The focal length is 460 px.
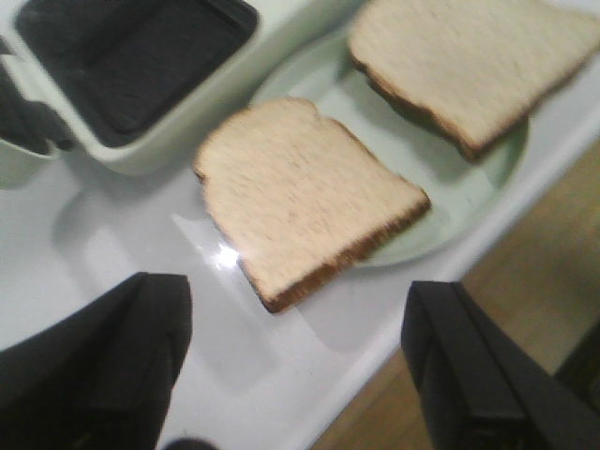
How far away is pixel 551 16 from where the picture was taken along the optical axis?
0.892 feet

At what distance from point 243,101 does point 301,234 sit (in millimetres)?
126

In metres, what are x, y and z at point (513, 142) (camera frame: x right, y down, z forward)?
(0.125, -0.036, 0.273)

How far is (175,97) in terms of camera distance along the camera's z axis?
1.012ft

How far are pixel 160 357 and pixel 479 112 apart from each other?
0.764ft

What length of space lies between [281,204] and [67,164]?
0.730ft

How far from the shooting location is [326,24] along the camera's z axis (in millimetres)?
349

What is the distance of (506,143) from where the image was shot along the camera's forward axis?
10.85 inches

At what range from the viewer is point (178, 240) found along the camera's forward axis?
33.2cm

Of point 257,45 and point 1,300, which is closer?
point 257,45

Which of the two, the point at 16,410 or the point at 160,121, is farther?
the point at 160,121

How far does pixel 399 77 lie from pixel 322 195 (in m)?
0.089

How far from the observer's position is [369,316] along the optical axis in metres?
0.267

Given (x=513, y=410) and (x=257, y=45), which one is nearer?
(x=513, y=410)

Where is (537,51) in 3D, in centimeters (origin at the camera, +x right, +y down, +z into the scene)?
(13.5, -8.7, 26.4)

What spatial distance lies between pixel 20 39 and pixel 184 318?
0.403 m

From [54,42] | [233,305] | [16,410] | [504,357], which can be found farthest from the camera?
[54,42]

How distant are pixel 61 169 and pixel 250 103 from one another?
0.181m

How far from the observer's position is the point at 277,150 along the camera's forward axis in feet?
1.008

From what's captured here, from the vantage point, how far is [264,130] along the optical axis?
314mm

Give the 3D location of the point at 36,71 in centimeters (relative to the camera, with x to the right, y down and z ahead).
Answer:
(-20.7, -10.4, 36.3)

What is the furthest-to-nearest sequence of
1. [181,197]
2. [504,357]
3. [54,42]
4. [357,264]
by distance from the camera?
[54,42] > [181,197] > [357,264] > [504,357]

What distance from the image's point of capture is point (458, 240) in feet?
0.867
